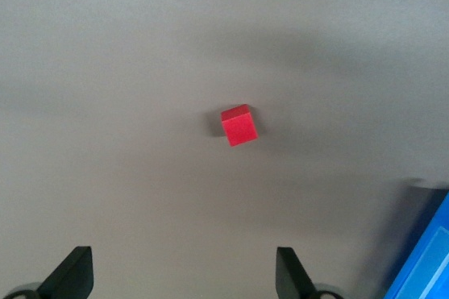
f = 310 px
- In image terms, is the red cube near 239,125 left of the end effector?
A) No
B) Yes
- A)
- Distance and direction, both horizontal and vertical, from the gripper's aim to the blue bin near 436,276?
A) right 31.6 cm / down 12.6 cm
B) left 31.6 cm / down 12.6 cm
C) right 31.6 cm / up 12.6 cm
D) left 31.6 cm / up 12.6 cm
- A)
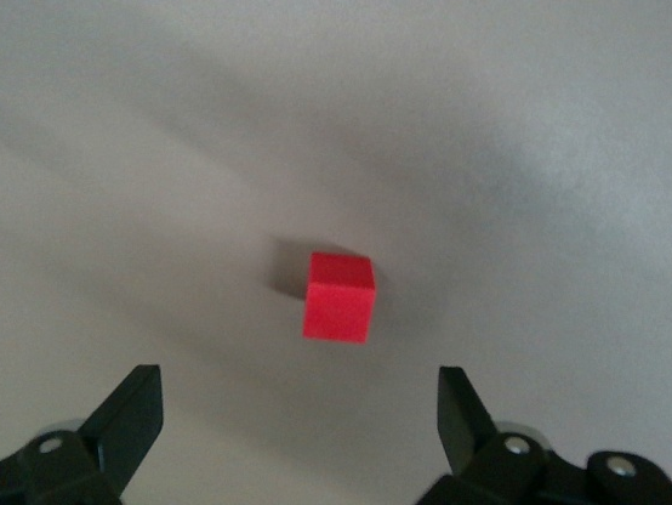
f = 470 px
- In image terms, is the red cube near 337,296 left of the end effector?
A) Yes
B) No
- B)
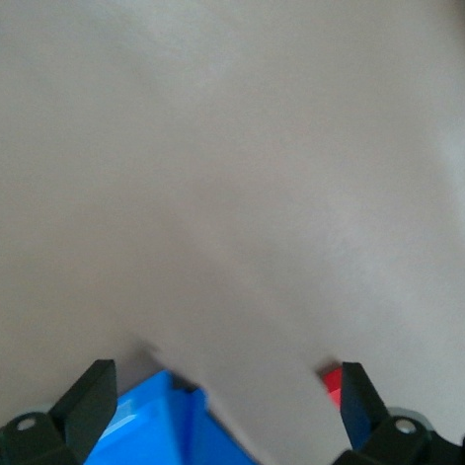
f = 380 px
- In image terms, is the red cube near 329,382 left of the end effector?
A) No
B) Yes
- A)
